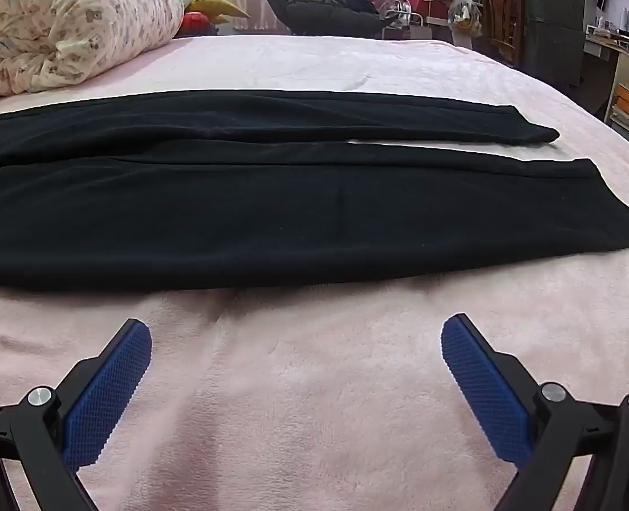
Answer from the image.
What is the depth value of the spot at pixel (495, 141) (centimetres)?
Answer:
36.7 cm
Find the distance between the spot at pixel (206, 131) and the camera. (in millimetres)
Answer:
316 mm
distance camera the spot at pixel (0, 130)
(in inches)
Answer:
13.6 in
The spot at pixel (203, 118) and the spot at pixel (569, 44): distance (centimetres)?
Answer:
194.3 cm
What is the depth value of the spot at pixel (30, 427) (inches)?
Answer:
2.0 in
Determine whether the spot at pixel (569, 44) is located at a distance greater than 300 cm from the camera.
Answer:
Nope
